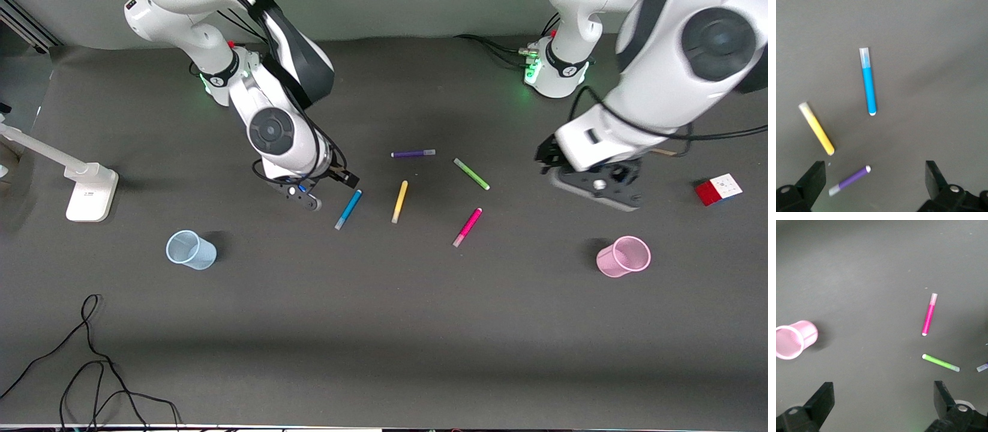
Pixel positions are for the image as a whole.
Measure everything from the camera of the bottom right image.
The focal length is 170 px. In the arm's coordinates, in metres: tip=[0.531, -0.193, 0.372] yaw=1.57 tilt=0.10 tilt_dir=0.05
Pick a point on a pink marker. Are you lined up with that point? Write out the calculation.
Pink marker: pixel (929, 314)
Where the gripper would land: (891, 325)
Gap right in the image ~ 0.118 m
Gap up in the image ~ 0.033 m
Image right, in the arm's axes = (cos(yaw), sin(yaw)) = (cos(1.57), sin(1.57)) = (0.001, 1.000)
Image up, in the arm's axes = (-sin(yaw), cos(yaw)) = (-1.000, 0.001)
Move = gap right * image right + gap up * image up = 0.118 * (0.001, 1.000) + 0.033 * (-1.000, 0.001) = (-0.033, 0.118) m
Goal = tip + move = (0.531, -0.193) + (-0.033, 0.118) = (0.498, -0.075) m
Length of the move = sqrt((-0.033)**2 + 0.118**2) = 0.123 m
Lined up (within 0.02 m)? 0.123 >= 0.02, so no
